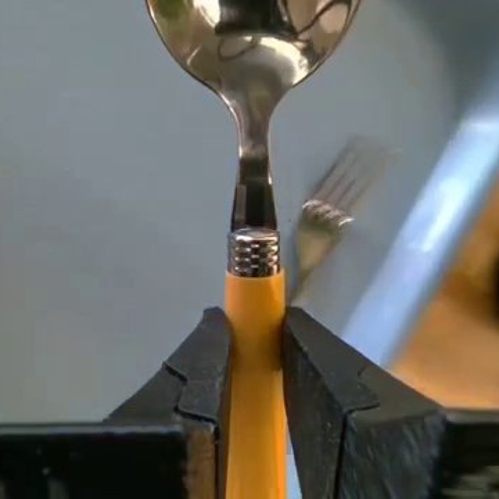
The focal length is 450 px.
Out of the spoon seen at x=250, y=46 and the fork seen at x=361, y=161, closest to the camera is the spoon.
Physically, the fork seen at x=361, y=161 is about three inches in length.
